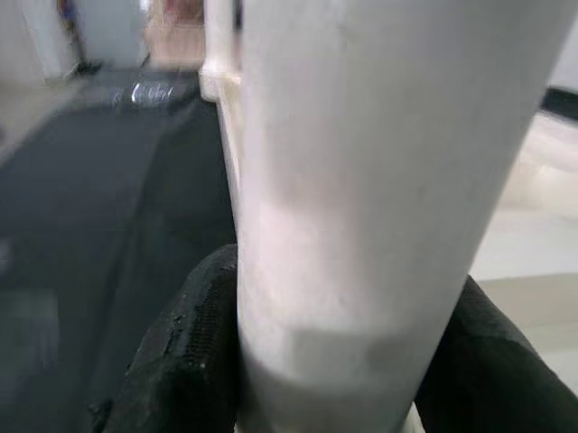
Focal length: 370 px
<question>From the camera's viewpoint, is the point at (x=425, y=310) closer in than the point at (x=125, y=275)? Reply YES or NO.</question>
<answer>YES</answer>
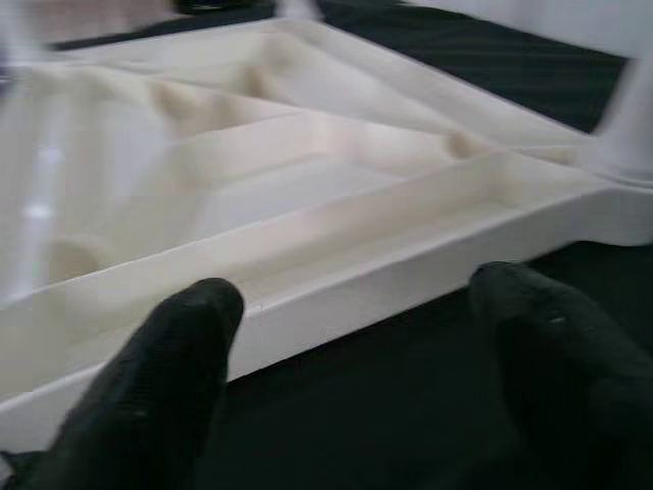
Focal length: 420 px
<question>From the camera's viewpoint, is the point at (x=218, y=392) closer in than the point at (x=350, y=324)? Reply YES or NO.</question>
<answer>YES</answer>
